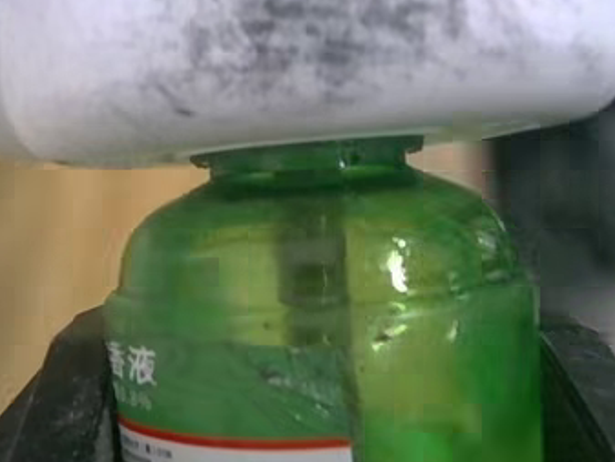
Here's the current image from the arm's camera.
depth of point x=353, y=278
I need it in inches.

2.4 in.

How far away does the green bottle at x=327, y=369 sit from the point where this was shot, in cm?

6.0 cm.

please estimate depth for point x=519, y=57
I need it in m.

0.055 m.

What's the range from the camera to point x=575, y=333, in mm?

76 mm.

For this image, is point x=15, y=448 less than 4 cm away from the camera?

No.

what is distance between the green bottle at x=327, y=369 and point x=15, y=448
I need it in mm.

29 mm.

